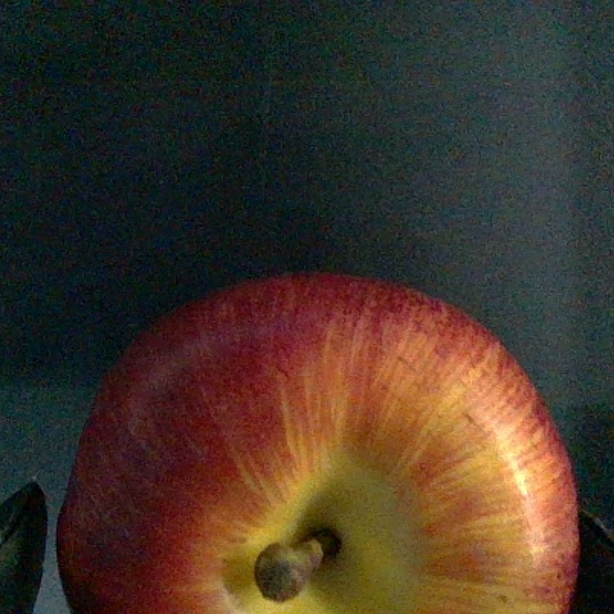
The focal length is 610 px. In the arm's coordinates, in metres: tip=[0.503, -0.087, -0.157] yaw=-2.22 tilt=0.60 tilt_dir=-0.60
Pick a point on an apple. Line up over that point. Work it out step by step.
Apple: pixel (217, 443)
Spot straight below the gripper: (293, 510)
Gap right in the image ~ -0.010 m
Gap up in the image ~ 0.012 m
Image right, in the arm's axes = (cos(yaw), sin(yaw)) = (cos(-2.22), sin(-2.22)) = (-0.605, -0.797)
Image up, in the arm's axes = (-sin(yaw), cos(yaw)) = (0.797, -0.605)
Move = gap right * image right + gap up * image up = -0.010 * (-0.605, -0.797) + 0.012 * (0.797, -0.605) = (0.016, 0.001) m
Goal = tip + move = (0.503, -0.087) + (0.016, 0.001) = (0.519, -0.086) m
Length of the move = sqrt(0.016**2 + 0.001**2) = 0.016 m
Lined up before the move (within 0.02 m)? 0.016 < 0.02, so yes
